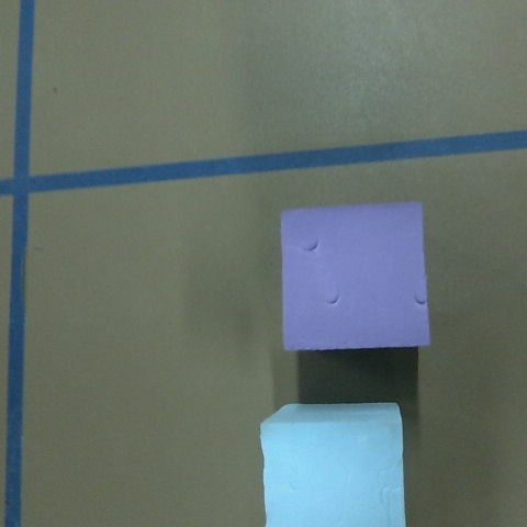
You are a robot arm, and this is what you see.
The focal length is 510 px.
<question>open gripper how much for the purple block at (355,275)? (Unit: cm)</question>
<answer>Approx. 6.0 centimeters.</answer>
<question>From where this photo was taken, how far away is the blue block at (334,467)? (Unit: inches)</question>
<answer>Approx. 8.0 inches.</answer>
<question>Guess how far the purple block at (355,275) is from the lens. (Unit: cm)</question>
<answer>Approx. 21.3 centimeters.</answer>
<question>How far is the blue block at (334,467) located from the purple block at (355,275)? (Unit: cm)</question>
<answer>Approx. 7.8 centimeters.</answer>
